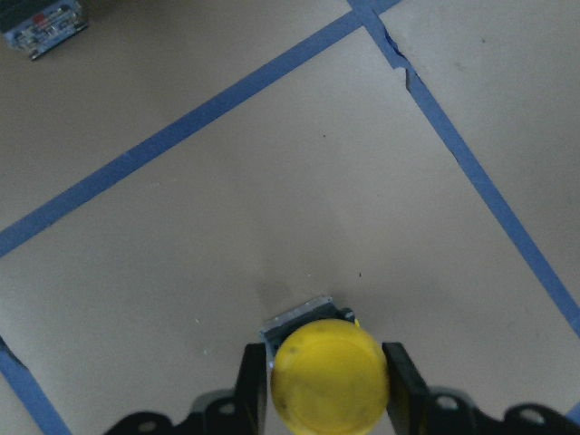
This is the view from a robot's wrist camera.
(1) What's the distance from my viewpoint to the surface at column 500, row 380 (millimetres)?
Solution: 218 mm.
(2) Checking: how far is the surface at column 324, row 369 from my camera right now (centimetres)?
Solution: 13.4 cm.
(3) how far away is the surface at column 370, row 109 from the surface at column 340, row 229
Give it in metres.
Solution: 0.067 m.
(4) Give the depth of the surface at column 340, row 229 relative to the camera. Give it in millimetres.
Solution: 216 mm.
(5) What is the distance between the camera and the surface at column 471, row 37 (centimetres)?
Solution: 23.5 cm.
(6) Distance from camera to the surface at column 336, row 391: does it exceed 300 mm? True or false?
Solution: False.
